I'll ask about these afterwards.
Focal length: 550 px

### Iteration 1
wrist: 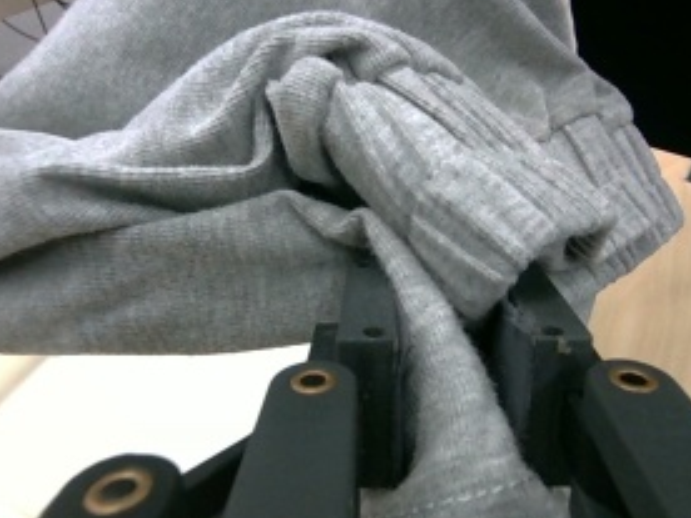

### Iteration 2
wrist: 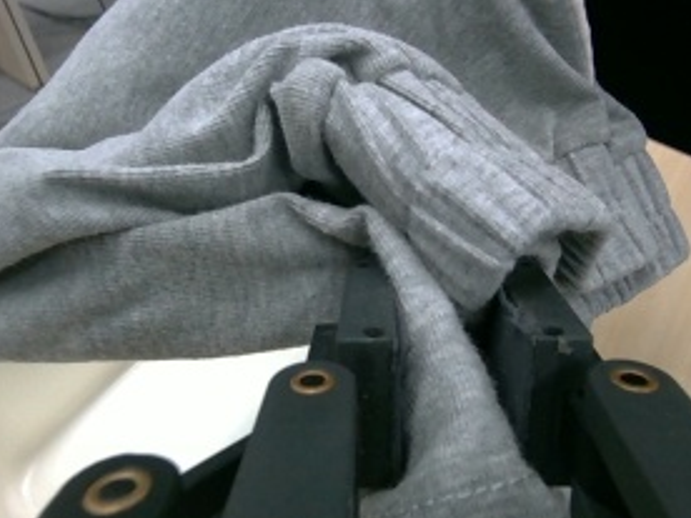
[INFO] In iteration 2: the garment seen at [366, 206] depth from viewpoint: 10 centimeters
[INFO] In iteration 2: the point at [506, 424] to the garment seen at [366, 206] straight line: 5 centimeters
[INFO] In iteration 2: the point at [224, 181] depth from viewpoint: 11 centimeters
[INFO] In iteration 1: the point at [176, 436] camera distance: 31 centimeters
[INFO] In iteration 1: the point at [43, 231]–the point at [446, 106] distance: 8 centimeters
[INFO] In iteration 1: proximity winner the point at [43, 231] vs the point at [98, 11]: The point at [43, 231]
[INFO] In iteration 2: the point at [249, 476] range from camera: 6 centimeters
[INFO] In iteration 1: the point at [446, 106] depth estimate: 10 centimeters
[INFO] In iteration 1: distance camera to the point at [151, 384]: 33 centimeters
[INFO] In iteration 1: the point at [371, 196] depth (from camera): 10 centimeters
